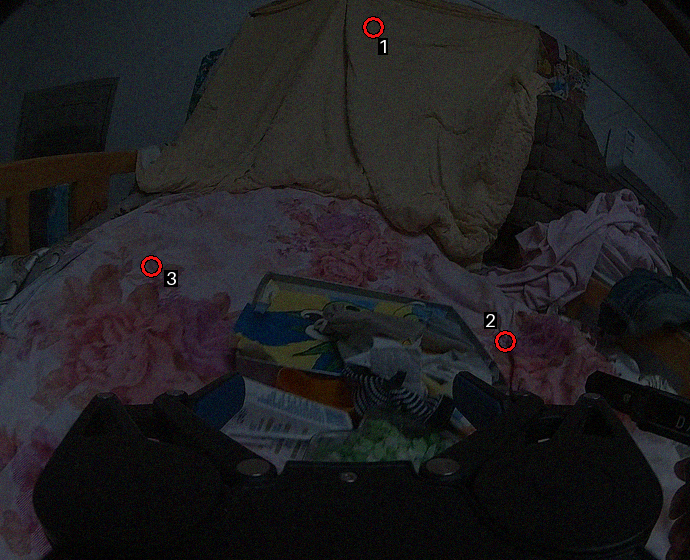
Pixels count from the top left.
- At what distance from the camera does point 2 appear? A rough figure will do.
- about 0.56 meters
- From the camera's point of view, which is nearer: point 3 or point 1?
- point 3
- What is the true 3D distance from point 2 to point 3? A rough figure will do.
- about 0.61 meters
